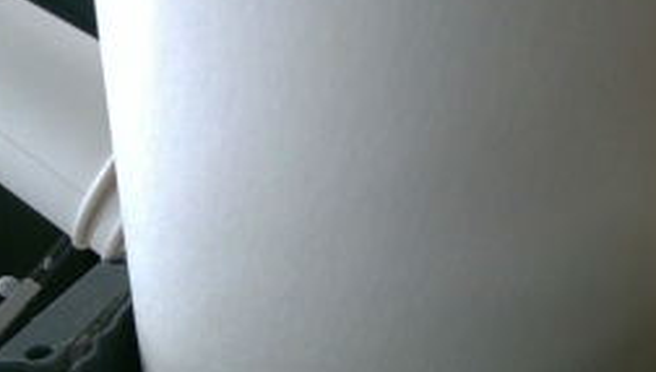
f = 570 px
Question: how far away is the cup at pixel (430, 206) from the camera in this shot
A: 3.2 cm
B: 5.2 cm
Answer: B

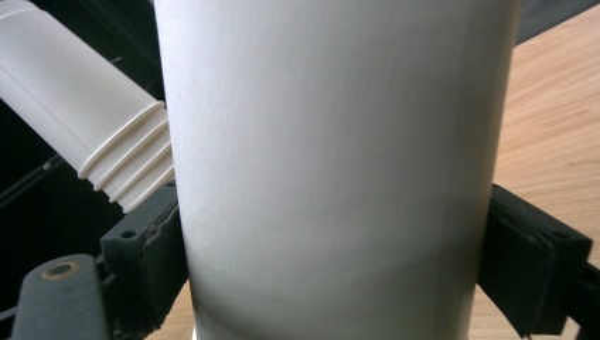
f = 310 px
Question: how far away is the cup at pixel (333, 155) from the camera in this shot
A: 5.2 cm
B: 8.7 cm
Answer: A

